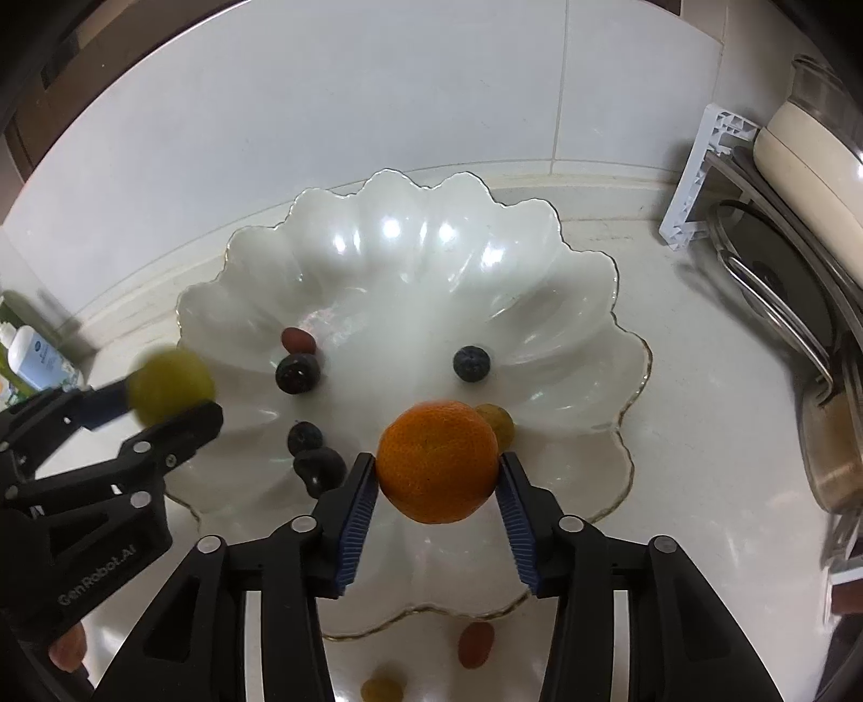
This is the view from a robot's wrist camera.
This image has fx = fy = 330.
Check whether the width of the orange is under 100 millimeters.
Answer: Yep.
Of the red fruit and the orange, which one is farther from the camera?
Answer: red fruit
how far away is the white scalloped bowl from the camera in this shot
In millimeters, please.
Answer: 245
